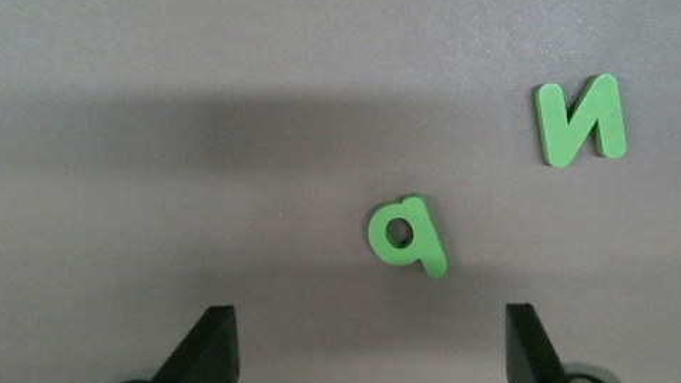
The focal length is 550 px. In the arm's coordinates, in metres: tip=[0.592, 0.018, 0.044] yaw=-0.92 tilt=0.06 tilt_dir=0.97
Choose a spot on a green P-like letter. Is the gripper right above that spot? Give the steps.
Green P-like letter: pixel (422, 247)
Where the gripper would land: (380, 267)
Offset right in the image ≈ 0.016 m
Offset up in the image ≈ 0.009 m
Image right, in the arm's axes = (cos(yaw), sin(yaw)) = (cos(-0.92), sin(-0.92)) = (0.606, -0.796)
Image up, in the arm's axes = (-sin(yaw), cos(yaw)) = (0.796, 0.606)
Move = offset right × image right + offset up × image up = 0.016 × (0.606, -0.796) + 0.009 × (0.796, 0.606) = (0.017, -0.007) m
Target = tip + move = (0.592, 0.018) + (0.017, -0.007) = (0.609, 0.011) m
Length of the move = √(0.017² + (-0.007)²) = 0.018 m
Lined up (within 0.02 m)? 0.018 < 0.02, so yes
